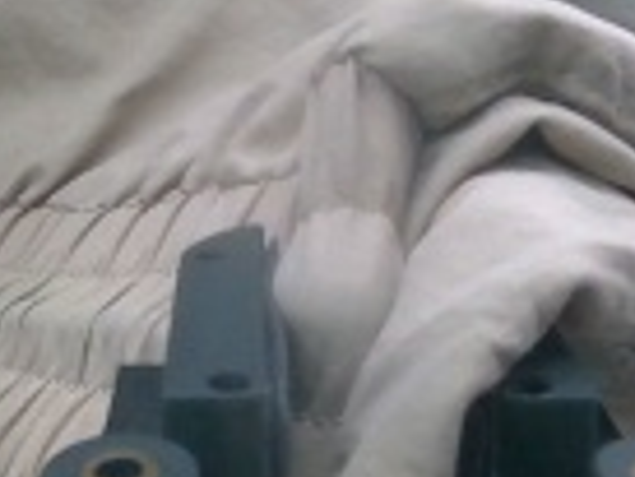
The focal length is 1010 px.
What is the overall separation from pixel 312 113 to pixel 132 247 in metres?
0.065

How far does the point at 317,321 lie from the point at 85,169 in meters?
0.098

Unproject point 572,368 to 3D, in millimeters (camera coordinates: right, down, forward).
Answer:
(21, 11, 83)

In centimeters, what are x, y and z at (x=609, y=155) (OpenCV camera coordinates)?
(2.8, -0.8, 10.0)

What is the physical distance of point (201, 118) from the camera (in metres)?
0.174

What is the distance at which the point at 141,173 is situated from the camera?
17.2cm

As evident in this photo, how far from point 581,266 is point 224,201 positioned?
0.081 meters

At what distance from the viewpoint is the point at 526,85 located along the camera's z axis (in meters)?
0.104

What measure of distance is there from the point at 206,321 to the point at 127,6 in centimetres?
12.1

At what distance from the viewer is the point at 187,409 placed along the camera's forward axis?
7.8 cm

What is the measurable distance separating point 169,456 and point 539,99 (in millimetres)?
55

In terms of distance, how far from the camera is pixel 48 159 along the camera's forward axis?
0.182 m

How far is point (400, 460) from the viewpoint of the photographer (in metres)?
0.078

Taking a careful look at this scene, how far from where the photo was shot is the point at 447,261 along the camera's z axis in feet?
0.300

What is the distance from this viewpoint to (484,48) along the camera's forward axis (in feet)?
0.331

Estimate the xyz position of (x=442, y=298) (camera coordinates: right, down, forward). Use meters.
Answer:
(0.011, 0.005, 0.087)

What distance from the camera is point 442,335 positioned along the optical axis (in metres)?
0.082

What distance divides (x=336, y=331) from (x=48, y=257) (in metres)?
0.093
